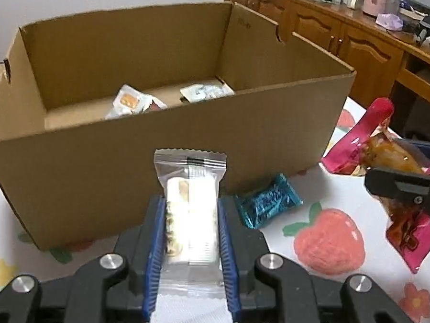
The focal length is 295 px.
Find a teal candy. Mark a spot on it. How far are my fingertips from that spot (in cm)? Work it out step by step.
Where the fingertips would meet: pixel (191, 205), depth ≈ 13.1 cm
Teal candy: pixel (267, 200), depth ≈ 25.7 cm
Ahead = object depth − fingertip depth = 25.7 − 13.1 = 12.6 cm
Right of the fingertips ≈ 6.8 cm
Down from the fingertips ≈ 3.1 cm
Distance = √(ahead² + right² + down²) = √(12.6² + 6.8² + 3.1²) = 14.6 cm
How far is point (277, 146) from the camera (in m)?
0.25
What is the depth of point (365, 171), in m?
0.17
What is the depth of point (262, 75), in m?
0.37
